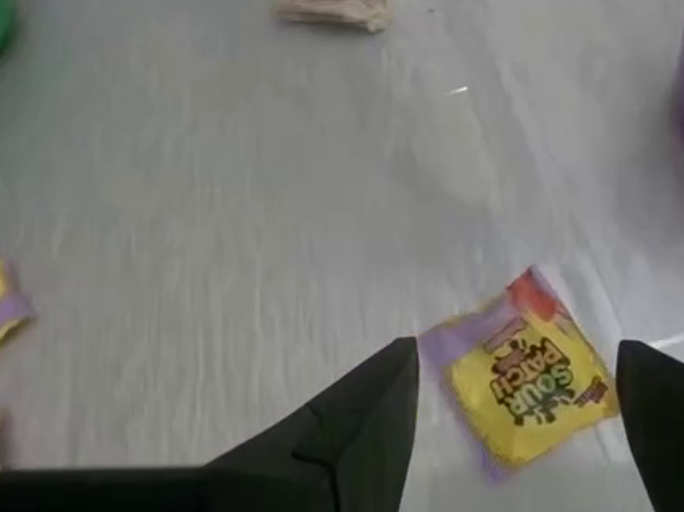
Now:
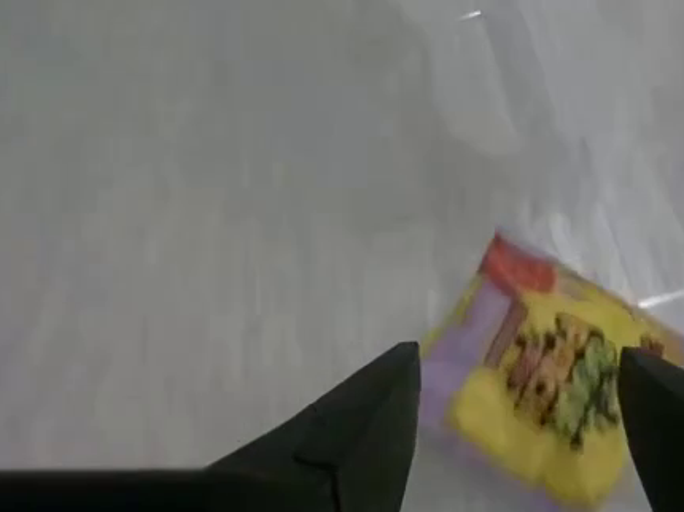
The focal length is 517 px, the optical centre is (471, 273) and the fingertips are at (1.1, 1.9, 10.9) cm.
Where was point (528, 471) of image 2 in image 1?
[512, 454]
